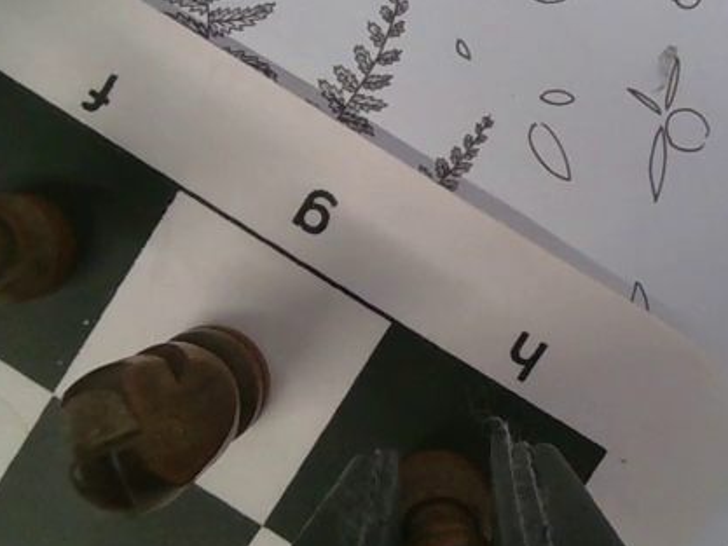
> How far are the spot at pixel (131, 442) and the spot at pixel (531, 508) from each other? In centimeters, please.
about 4.1 centimeters
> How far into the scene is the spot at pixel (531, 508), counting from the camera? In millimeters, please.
about 72 millimeters
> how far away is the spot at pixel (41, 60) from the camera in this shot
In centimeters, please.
about 11.5 centimeters
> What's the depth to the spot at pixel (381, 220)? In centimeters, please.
about 11.2 centimeters
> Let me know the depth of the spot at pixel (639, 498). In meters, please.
about 0.111 meters
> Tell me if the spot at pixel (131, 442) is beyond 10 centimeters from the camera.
no
